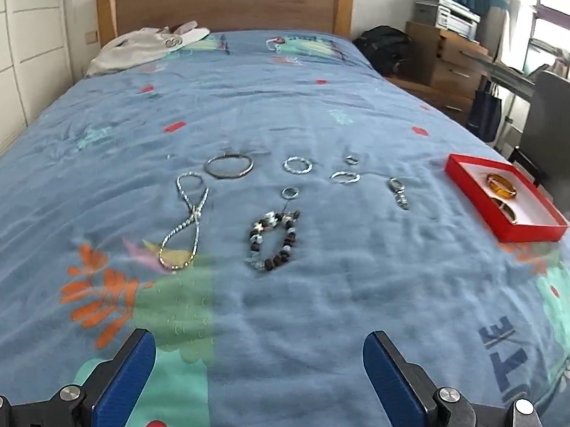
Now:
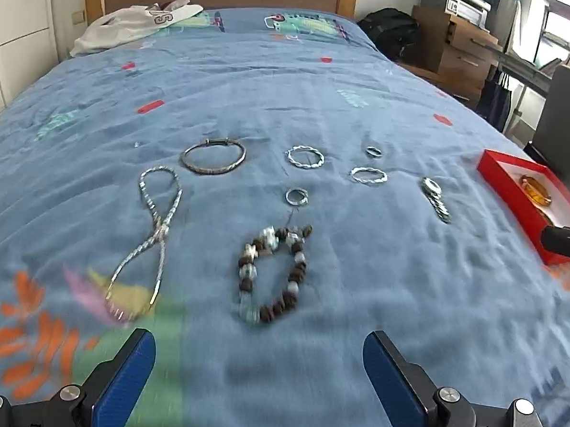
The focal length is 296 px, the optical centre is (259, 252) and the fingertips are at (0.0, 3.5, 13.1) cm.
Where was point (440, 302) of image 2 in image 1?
[394, 261]
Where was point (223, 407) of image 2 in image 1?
[240, 320]
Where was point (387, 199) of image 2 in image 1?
[358, 194]
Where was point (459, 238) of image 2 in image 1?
[414, 220]
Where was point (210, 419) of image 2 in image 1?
[232, 327]
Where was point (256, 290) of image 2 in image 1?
[262, 250]
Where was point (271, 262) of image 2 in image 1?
[272, 233]
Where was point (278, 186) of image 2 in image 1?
[277, 186]
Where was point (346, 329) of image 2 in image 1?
[323, 274]
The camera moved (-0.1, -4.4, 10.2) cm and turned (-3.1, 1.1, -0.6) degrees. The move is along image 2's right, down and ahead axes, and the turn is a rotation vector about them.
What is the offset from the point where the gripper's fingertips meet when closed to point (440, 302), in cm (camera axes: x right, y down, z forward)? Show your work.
Same point in image 1: (394, 261)
Lens distortion: too large to triangulate
Estimated depth ≈ 19.6 cm
Right of the camera ≈ 14.1 cm
Down from the camera ≈ 3.9 cm
From the fingertips = (right, down, depth) - fingertips = (14.1, 3.9, 19.6) - (0.0, 3.5, 13.1) = (14.1, 0.4, 6.5) cm
Would closing now pinch that exact spot? no
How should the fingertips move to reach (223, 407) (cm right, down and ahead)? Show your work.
Same point in image 1: (240, 320)
Lens distortion: too large to triangulate
Estimated depth ≈ 15.0 cm
Right of the camera ≈ -2.0 cm
Down from the camera ≈ 8.8 cm
From the fingertips = (right, down, depth) - fingertips = (-2.0, 8.8, 15.0) - (0.0, 3.5, 13.1) = (-2.0, 5.3, 1.9) cm
Would closing now pinch that exact spot? no
